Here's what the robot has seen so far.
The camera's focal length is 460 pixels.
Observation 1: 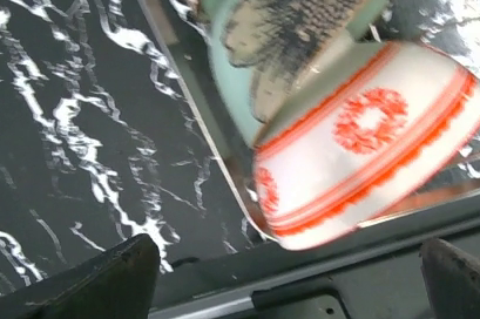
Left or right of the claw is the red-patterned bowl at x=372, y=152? right
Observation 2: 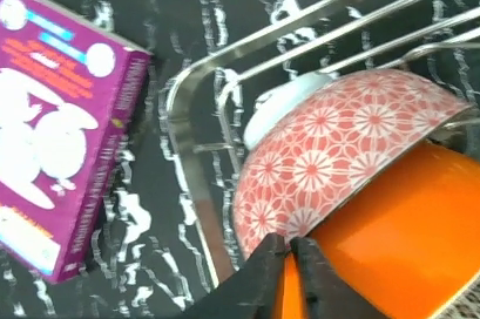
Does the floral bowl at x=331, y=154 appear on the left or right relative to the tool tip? right
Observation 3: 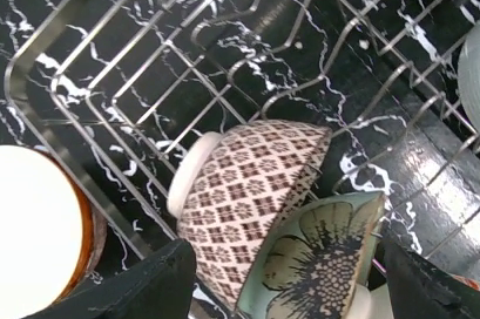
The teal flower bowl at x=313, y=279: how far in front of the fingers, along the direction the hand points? roughly 2.0 cm
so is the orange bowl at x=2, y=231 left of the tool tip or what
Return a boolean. true
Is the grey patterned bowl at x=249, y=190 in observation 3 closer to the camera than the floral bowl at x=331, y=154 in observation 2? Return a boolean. false
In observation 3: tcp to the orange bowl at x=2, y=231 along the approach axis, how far roughly 8.8 cm
